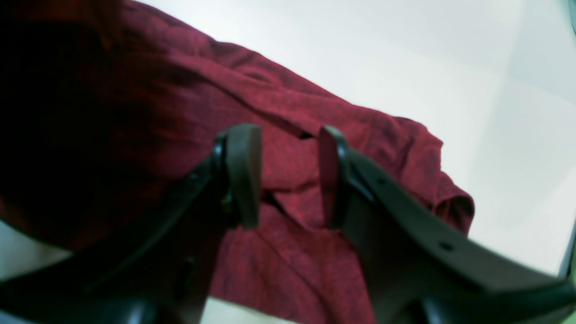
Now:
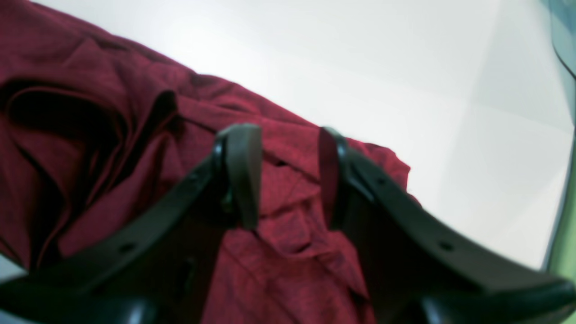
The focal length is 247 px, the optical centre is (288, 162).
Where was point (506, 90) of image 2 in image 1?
[544, 60]
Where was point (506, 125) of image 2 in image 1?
[543, 98]
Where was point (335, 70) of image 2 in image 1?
[361, 38]
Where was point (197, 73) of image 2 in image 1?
[216, 40]
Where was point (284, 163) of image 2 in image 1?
[309, 135]
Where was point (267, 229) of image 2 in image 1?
[291, 204]
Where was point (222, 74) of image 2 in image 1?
[243, 42]
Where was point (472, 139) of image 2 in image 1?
[507, 113]
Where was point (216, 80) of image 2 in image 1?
[236, 48]
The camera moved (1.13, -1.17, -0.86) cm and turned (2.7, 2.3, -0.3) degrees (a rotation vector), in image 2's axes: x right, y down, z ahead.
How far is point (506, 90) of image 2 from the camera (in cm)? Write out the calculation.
Match in image 1: (544, 60)
Lens distortion: too large to triangulate
Depth by eye ≈ 29.1 cm
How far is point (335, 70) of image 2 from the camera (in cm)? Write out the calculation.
Match in image 1: (361, 38)
Lens distortion: small
With the camera's turn undone = (361, 38) rotated by (-2.7, -2.3, 0.3) degrees = (349, 54)
Disparity in y = 54 - 70 = -16 px
Pixels from centre = 54 - 162 = -108 px
Depth = (focal length · move down - pixels from centre · move ahead) / disparity = (247 · (-1.17) - (-108) · (-0.86)) / (-16) = (-288.99 - 92.88) / (-16) = -381.87 / (-16) = 23.9 cm
